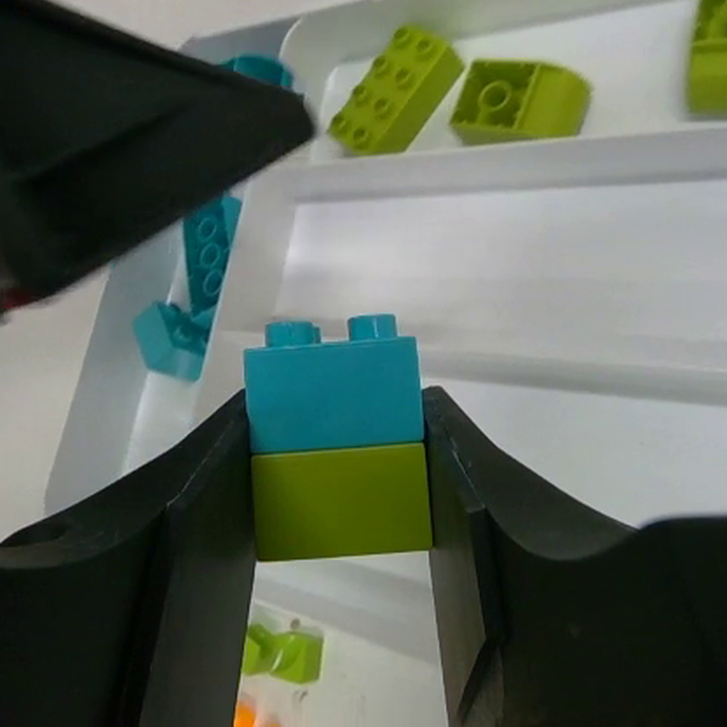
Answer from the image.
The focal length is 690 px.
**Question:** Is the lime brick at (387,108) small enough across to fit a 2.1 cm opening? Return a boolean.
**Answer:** False

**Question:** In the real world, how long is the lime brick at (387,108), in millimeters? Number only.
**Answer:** 63

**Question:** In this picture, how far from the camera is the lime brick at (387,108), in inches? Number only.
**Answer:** 12.0

